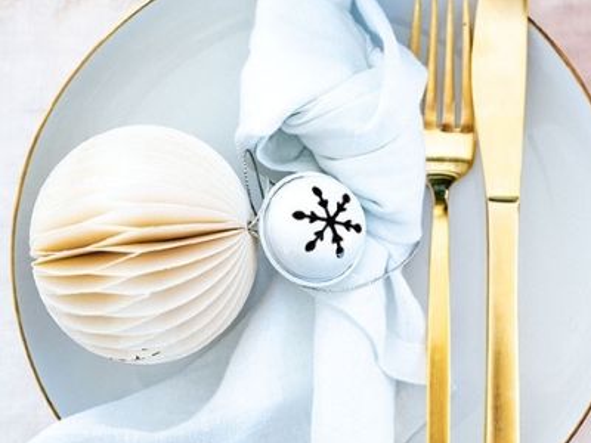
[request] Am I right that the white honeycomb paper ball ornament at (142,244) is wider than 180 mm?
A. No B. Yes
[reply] A.
